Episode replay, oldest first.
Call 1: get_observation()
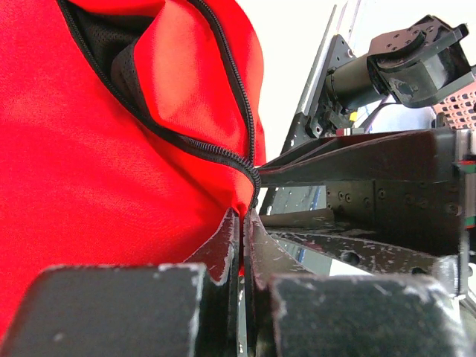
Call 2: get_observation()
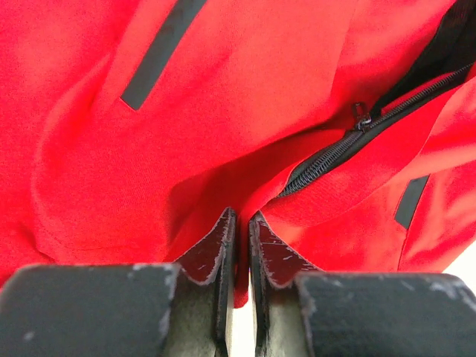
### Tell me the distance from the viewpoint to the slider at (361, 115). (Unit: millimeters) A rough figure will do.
The camera is 174 mm from the slider at (361, 115).

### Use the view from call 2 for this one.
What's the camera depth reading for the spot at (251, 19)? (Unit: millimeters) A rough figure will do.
The spot at (251, 19) sits about 149 mm away.

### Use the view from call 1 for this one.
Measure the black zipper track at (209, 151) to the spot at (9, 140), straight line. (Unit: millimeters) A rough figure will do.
Estimated: 119 mm.

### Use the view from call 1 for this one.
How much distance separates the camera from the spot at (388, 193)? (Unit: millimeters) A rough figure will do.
159 mm or so.

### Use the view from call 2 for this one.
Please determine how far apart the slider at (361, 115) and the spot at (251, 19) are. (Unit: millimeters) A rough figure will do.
Roughly 84 mm.

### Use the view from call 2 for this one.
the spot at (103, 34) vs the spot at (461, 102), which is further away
The farther one is the spot at (461, 102).

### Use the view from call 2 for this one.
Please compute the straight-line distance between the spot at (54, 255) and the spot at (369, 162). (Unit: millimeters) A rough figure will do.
I'd say 191 mm.

